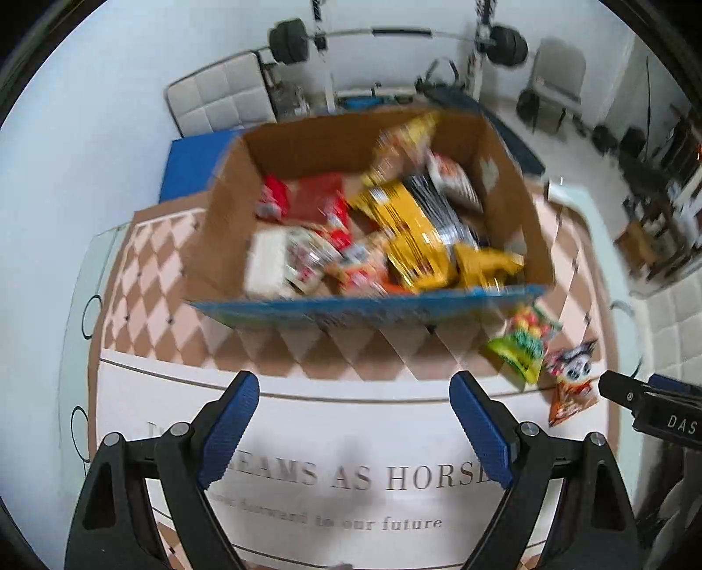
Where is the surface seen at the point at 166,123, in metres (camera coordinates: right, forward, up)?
(-0.638, 0.600, 0.582)

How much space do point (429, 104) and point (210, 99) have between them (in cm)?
144.9

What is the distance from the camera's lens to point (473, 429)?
0.272ft

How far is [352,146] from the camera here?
30.6cm

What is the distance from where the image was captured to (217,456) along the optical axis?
0.067 meters

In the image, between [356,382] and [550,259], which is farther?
[356,382]

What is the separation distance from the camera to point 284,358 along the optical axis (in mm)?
271

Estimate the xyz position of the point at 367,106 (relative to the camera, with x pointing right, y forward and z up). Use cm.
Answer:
(7.9, 143.6, 122.5)

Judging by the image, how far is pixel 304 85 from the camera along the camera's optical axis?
4.573ft

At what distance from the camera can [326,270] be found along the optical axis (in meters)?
0.274

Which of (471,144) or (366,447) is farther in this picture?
(471,144)

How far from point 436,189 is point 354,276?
0.150m

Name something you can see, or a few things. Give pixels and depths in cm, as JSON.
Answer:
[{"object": "checkered brown cloth", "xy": [145, 272], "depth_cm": 33.4}, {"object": "orange cartoon packet", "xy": [570, 390], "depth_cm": 20.8}, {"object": "green candy packet", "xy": [524, 346], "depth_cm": 22.9}, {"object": "cardboard box", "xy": [219, 219], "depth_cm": 25.1}]

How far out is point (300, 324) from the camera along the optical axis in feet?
0.853

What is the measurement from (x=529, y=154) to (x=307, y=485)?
5.372 ft

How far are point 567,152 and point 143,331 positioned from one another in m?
2.269

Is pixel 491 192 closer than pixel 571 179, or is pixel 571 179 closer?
pixel 491 192

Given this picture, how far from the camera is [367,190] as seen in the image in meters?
0.300
